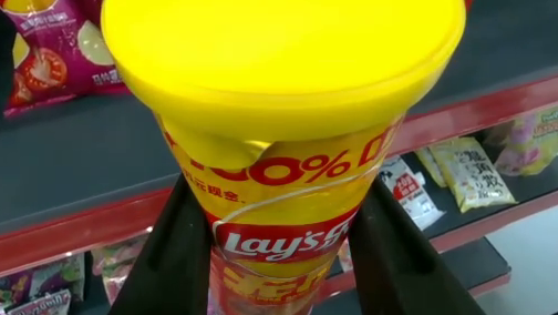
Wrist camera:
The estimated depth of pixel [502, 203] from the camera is 82.9 centimetres.
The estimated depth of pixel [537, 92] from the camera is 42.8 centimetres.
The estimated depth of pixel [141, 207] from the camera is 30.7 centimetres.
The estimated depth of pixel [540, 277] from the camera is 121.6 centimetres.
